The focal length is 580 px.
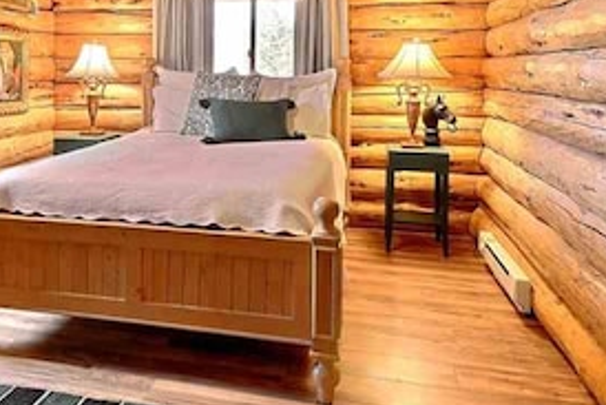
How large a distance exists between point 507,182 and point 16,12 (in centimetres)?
378

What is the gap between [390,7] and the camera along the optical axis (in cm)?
447

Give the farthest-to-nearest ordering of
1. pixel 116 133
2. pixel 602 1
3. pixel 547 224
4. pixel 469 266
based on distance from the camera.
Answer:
1. pixel 116 133
2. pixel 469 266
3. pixel 547 224
4. pixel 602 1

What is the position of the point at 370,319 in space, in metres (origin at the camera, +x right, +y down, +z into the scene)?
(0.31, 0.55, 3.10)

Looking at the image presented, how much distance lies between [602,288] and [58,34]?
14.7 feet

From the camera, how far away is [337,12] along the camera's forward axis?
4373mm

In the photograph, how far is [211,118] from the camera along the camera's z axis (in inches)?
148

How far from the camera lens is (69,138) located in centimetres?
448

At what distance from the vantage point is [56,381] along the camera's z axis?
237 centimetres

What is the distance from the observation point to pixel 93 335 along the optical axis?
2.78 m

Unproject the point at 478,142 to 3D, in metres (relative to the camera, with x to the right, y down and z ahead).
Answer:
(1.28, -0.49, 4.56)

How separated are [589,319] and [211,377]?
4.89 ft

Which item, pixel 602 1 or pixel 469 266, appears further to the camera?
pixel 469 266

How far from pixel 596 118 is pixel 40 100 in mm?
4202

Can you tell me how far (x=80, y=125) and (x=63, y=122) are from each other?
180 mm

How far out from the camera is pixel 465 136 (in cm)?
457

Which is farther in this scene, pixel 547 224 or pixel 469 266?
pixel 469 266

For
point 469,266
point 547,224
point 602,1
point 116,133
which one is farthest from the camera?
point 116,133

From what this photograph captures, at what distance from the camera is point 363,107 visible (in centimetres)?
464

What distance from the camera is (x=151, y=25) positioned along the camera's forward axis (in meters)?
4.70

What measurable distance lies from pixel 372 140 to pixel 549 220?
1.88 meters

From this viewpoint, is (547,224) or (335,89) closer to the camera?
(547,224)

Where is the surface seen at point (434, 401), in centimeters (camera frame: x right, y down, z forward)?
(46, 71, 242)
